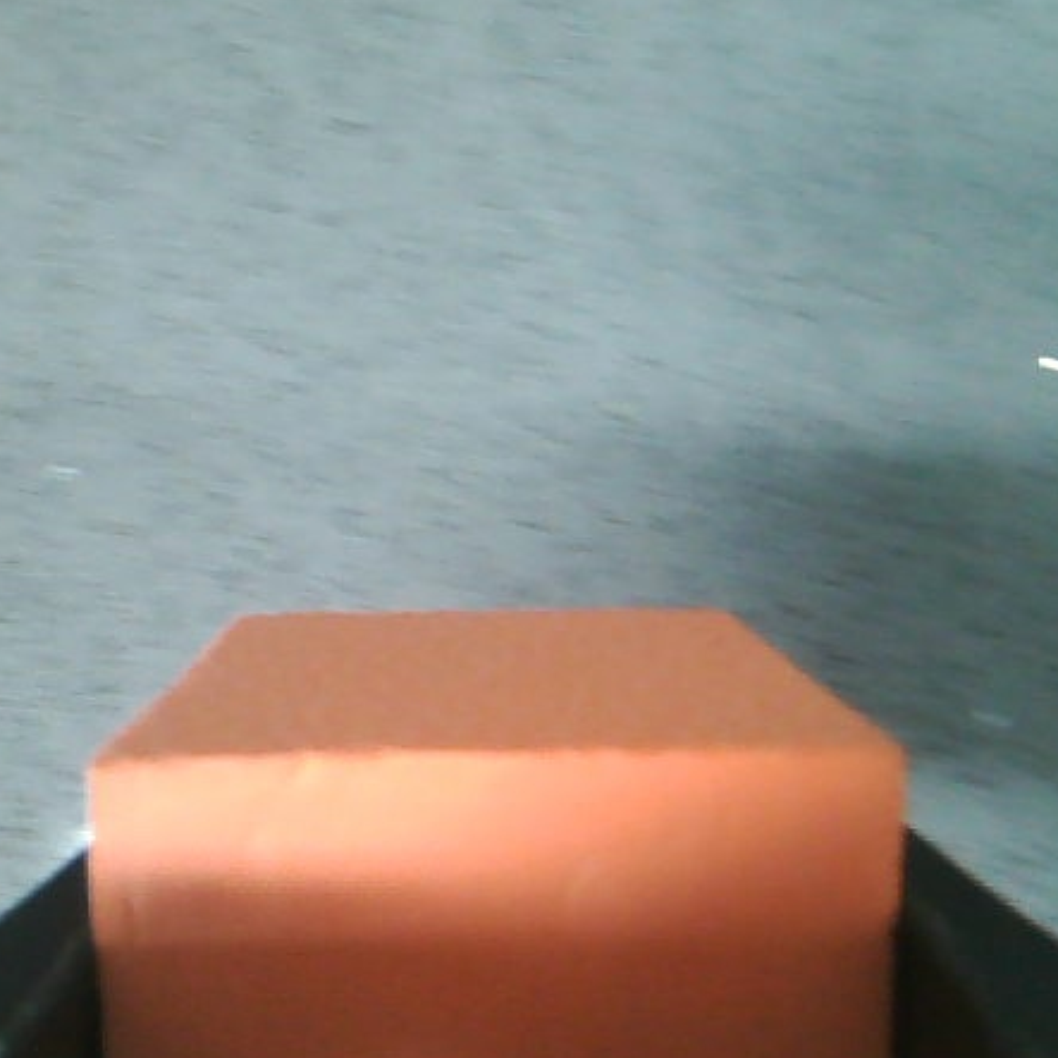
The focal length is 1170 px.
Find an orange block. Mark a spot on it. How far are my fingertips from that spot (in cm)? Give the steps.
Where the fingertips would meet: pixel (519, 849), depth ≈ 11.7 cm
Orange block: pixel (435, 870), depth ≈ 7.7 cm
Forward = object depth - fingertip depth = 7.7 - 11.7 = -4.0 cm
Right of the fingertips ≈ -0.6 cm
Down from the fingertips ≈ -1.0 cm
Total distance = √(forward² + right² + down²) = √((-4.0)² + (-0.6)² + (-1.0)²) = 4.2 cm
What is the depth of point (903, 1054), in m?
0.07
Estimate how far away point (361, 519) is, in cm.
28.0
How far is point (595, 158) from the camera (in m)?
0.28
